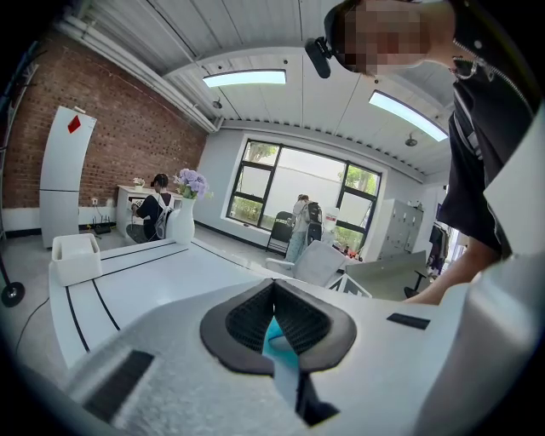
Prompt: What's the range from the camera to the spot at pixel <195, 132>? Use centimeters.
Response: 264.6 centimeters

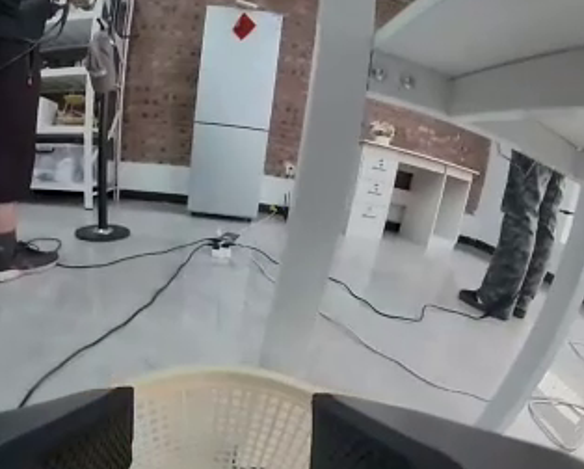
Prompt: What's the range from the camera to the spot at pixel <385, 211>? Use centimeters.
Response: 235.7 centimeters

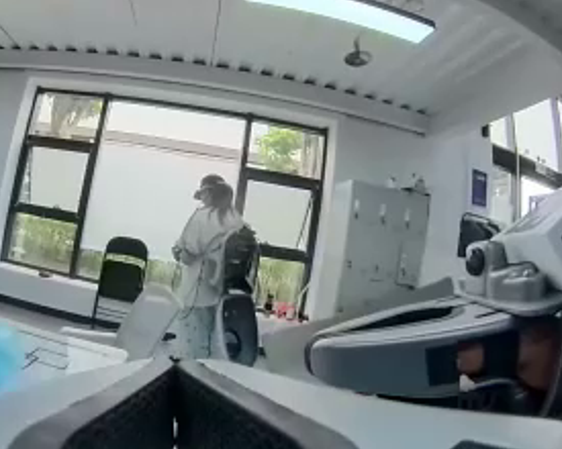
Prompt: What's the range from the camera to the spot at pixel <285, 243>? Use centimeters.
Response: 368.2 centimeters

